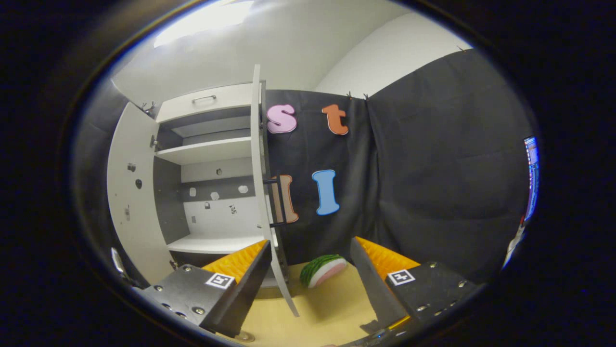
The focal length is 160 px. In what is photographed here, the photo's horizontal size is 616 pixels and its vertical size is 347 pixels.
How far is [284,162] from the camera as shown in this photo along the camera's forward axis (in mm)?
879

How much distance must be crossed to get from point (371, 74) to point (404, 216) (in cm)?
144.2

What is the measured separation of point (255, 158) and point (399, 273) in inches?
10.72

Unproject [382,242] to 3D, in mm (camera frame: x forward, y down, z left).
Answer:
(1004, 576, -572)

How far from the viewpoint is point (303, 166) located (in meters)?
0.92

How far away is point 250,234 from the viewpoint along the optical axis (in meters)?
0.69

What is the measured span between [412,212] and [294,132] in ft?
3.12

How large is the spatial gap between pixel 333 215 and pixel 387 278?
0.92 metres

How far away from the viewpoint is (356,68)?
127.1 centimetres

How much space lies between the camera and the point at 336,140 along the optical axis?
3.303 ft

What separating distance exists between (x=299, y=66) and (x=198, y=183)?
216.3 cm

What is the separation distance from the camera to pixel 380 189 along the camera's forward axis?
1.05 metres

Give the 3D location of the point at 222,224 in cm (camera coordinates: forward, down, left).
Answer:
(68.6, 28.4, 45.7)

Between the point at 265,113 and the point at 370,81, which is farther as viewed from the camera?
the point at 370,81

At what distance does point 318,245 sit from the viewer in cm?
90.2

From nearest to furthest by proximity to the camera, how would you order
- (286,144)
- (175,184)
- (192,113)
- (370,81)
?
(192,113)
(175,184)
(286,144)
(370,81)

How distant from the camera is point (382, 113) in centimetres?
99.9

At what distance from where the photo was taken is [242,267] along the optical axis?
8.8 centimetres

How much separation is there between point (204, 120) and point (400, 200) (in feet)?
4.04

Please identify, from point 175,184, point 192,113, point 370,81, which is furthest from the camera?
point 370,81

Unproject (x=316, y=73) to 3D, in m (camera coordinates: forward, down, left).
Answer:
(1.891, -1.842, -0.125)

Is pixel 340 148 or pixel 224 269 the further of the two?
pixel 340 148

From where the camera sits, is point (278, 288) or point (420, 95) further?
point (420, 95)
